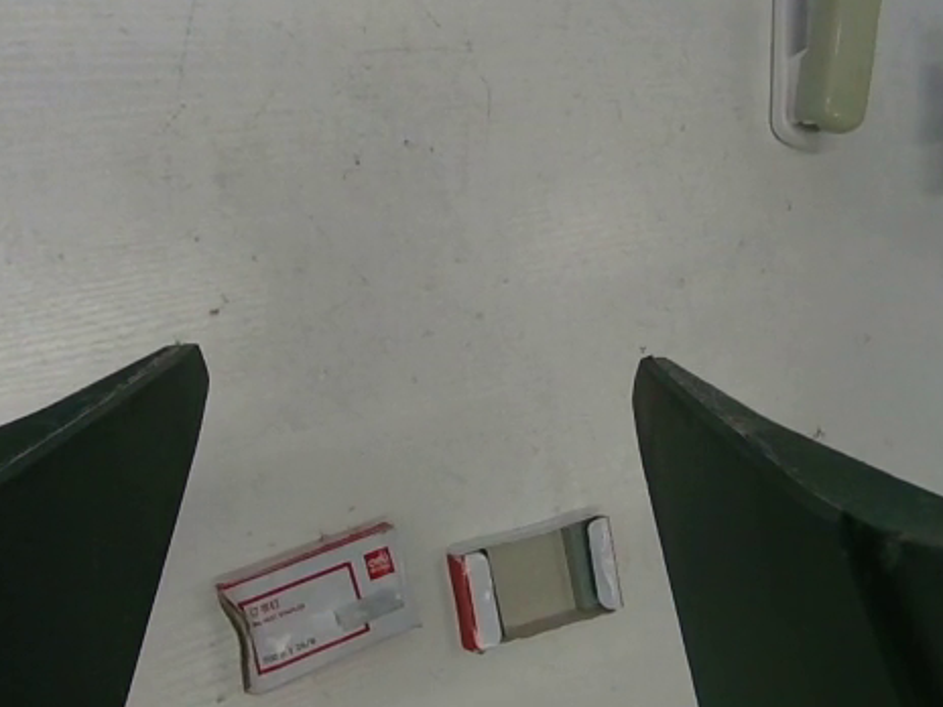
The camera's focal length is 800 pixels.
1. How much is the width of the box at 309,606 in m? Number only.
0.041
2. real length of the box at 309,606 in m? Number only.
0.062
